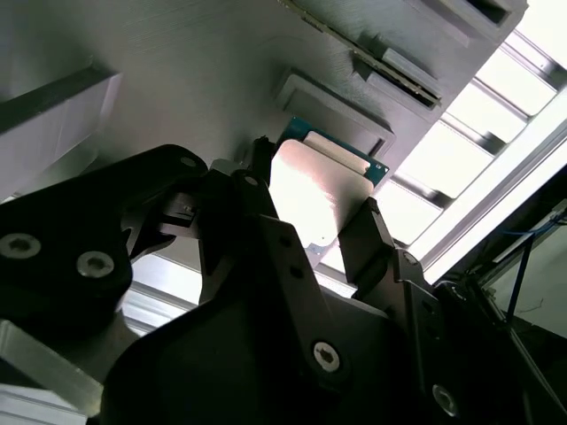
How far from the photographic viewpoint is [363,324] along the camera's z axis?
84 millimetres

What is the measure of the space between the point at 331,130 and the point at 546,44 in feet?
0.341

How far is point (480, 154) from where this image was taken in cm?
18.7

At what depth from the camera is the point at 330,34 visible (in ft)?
0.474

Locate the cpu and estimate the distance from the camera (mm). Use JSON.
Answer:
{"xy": [314, 191], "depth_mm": 143}

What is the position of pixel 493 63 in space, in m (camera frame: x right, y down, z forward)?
(0.098, -0.068, 0.161)

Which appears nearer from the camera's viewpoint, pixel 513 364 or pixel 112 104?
pixel 513 364

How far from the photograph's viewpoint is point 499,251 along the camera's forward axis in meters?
1.032

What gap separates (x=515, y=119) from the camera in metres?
0.176

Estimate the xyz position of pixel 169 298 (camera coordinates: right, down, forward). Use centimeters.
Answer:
(-8.1, 6.4, 25.2)

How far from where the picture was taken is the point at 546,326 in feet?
4.272

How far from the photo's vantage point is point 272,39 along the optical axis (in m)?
0.151

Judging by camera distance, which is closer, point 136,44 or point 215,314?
point 215,314

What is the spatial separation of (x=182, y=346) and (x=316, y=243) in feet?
0.327

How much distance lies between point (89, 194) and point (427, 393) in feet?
0.273

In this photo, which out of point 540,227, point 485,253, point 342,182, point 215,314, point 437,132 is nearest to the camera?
point 215,314

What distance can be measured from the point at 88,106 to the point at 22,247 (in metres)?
0.105

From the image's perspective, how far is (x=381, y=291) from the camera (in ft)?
0.364
